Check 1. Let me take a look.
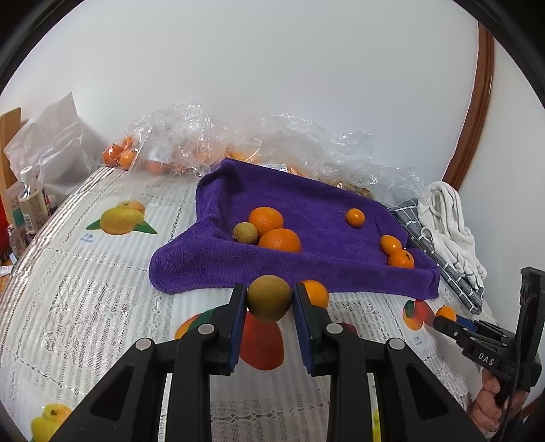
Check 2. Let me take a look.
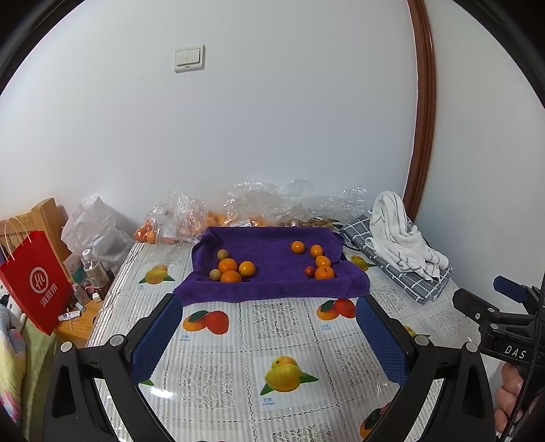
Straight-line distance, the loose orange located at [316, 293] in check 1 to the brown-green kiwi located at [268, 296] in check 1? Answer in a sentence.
A string stretched from the loose orange located at [316, 293] in check 1 to the brown-green kiwi located at [268, 296] in check 1 would measure 0.071 m.
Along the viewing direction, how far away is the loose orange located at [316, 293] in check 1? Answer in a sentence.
The z-distance from the camera to the loose orange located at [316, 293] in check 1 is 0.166 m.
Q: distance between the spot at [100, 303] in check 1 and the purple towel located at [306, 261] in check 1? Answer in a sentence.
The segment joining the spot at [100, 303] in check 1 and the purple towel located at [306, 261] in check 1 has a length of 0.181 m.
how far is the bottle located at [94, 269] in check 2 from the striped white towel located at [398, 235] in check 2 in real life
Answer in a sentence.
As the crow flies, the striped white towel located at [398, 235] in check 2 to the bottle located at [94, 269] in check 2 is 0.806 m.
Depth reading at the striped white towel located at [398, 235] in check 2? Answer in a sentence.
The z-distance from the camera to the striped white towel located at [398, 235] in check 2 is 0.452 m.
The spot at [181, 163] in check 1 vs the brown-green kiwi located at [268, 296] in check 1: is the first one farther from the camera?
yep
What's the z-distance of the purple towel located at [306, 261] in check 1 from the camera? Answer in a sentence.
The camera depth at the purple towel located at [306, 261] in check 1 is 0.183 m.
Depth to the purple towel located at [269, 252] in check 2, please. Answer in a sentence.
The purple towel located at [269, 252] in check 2 lies at roughly 0.520 m from the camera.
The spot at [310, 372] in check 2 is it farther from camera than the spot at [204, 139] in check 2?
nope
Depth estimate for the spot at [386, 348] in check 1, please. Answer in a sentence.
The picture puts the spot at [386, 348] in check 1 at a depth of 0.062 m.
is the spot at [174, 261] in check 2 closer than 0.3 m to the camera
nope
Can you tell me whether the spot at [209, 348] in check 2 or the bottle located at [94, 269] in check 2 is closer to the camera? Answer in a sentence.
Looking at the spot at [209, 348] in check 2 and the bottle located at [94, 269] in check 2, the camera sits closer to the spot at [209, 348] in check 2.
